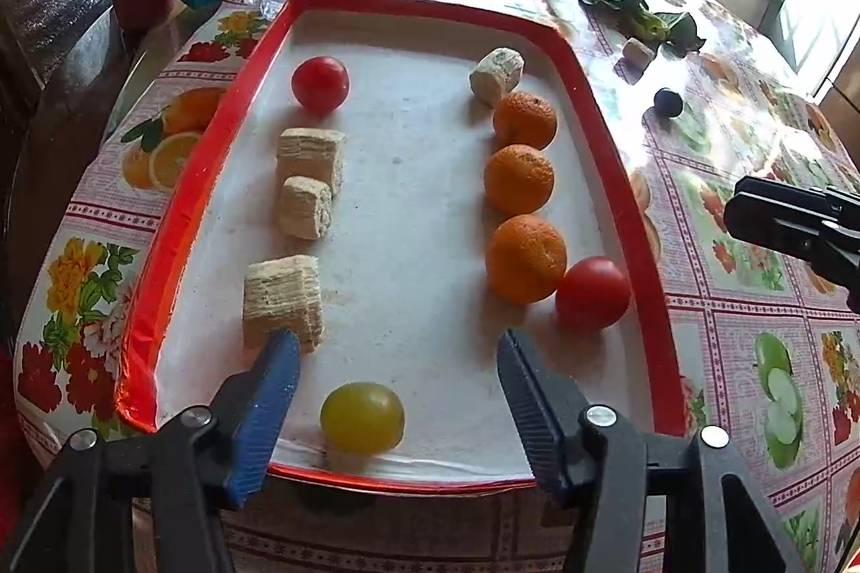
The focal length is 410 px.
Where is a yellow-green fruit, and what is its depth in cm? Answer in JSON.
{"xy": [363, 418], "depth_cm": 11.7}
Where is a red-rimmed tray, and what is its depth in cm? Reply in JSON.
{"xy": [178, 220], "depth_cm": 15.1}
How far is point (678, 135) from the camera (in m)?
0.273
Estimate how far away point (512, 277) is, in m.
0.155
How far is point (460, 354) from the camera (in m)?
0.157
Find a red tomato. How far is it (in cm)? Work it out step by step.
Location: (319, 84)
Endpoints: (297, 100), (346, 68)
Size in the image = sqrt((346 - 297)^2 + (100 - 68)^2) = 59 px
Real size ≈ 3.2 cm
Depth = focal length * real size / size in the image = 410 * 3.2 / 59 = 22.2 cm
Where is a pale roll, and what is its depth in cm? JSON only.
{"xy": [496, 76], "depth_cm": 23.1}
